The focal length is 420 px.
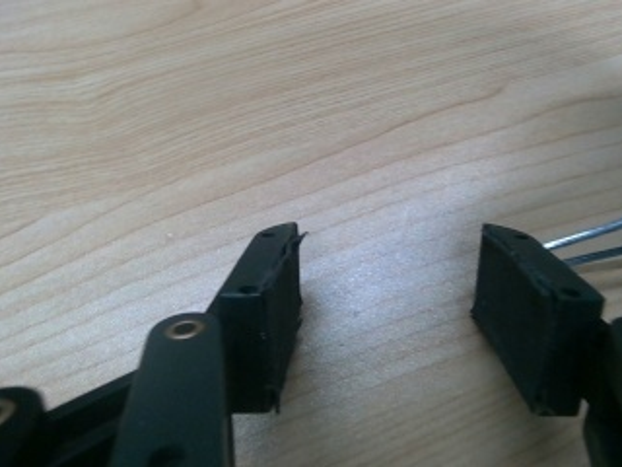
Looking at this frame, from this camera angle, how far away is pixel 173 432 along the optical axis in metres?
0.050

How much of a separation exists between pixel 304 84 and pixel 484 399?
116mm

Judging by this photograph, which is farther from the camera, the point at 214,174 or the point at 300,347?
the point at 214,174

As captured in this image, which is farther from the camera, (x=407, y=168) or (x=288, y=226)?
(x=407, y=168)

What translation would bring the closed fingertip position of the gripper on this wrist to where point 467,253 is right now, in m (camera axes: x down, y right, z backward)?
(-0.002, 0.023, 0.000)

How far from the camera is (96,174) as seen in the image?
5.37 inches

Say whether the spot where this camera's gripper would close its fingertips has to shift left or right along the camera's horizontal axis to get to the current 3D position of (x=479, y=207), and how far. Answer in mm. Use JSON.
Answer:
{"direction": "right", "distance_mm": 29}

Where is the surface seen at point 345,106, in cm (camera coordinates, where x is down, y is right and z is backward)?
(-4.4, 1.2, -14.5)

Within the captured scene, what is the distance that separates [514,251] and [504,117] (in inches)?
3.06

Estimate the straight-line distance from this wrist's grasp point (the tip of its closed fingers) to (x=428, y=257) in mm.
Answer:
12

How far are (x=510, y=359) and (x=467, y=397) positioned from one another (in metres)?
0.021

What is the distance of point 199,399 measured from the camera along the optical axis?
0.055 metres

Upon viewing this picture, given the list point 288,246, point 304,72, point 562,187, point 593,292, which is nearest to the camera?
point 593,292

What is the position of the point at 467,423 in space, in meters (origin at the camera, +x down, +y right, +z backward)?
(0.042, 0.035, -0.091)

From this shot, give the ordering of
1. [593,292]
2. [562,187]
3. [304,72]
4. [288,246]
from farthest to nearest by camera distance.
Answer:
[304,72] > [562,187] > [288,246] > [593,292]

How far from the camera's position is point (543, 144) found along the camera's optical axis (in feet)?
0.426

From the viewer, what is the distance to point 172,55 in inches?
6.49

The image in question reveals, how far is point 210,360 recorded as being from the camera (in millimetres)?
62

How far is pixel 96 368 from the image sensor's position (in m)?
0.105

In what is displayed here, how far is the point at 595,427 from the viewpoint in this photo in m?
0.061

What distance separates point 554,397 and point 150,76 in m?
0.160

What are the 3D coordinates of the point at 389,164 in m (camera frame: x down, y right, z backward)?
(-0.022, 0.025, -0.130)

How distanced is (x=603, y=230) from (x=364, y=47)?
0.347 feet

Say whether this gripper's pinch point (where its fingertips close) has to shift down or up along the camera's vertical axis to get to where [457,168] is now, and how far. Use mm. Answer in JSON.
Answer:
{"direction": "up", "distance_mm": 28}

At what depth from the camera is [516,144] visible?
0.429 feet

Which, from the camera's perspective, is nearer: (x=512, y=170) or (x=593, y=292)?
(x=593, y=292)
